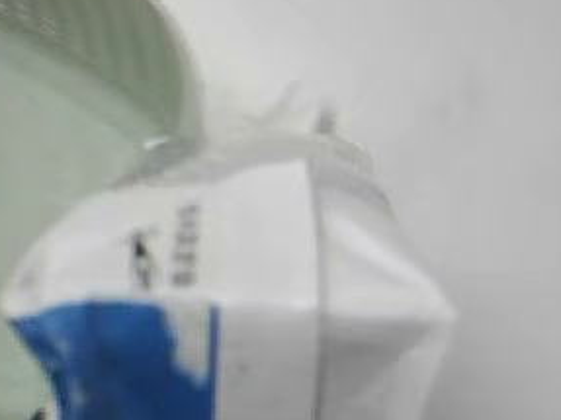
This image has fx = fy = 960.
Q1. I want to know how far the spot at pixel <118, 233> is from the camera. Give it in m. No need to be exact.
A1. 0.09 meters.

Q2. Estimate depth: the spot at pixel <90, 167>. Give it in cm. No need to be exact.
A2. 41 centimeters.

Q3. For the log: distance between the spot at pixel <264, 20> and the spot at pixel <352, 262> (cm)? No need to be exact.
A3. 34 centimeters.

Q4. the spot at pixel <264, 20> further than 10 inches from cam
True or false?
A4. True.

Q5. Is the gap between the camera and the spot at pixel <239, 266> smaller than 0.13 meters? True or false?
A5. True.

